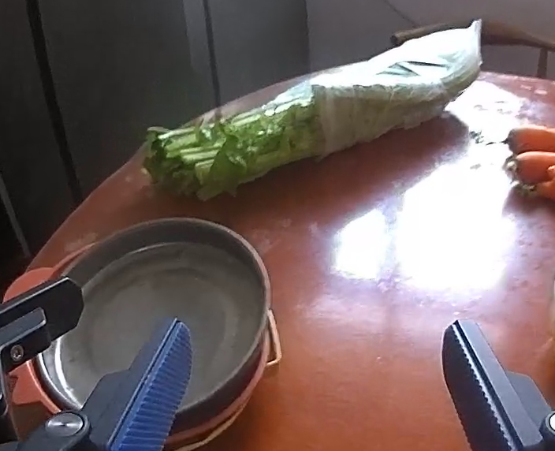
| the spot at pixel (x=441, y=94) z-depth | 51.0 centimeters |
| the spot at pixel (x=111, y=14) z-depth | 94.6 centimeters |
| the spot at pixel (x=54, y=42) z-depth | 106.1 centimeters |
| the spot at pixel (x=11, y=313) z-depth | 13.1 centimeters |
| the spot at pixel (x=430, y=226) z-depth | 37.8 centimeters |
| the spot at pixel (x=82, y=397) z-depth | 23.7 centimeters |
